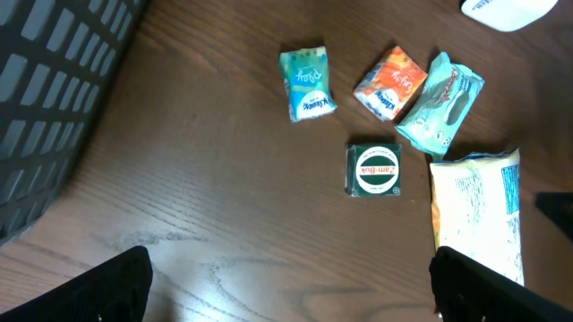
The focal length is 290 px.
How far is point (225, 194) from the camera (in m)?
0.337
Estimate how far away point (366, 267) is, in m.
0.376
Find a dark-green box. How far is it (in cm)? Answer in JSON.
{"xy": [372, 159], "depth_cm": 34.0}
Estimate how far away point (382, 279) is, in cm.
38.1
